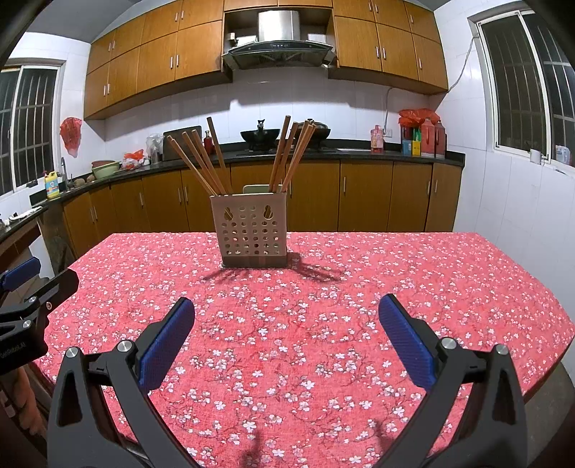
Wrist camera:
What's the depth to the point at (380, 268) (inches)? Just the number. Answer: 16.0
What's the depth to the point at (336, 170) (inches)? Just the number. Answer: 58.4
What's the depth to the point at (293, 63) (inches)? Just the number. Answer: 60.9
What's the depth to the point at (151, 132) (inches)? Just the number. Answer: 71.6
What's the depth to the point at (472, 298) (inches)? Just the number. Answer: 11.0
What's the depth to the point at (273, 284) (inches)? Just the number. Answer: 14.6
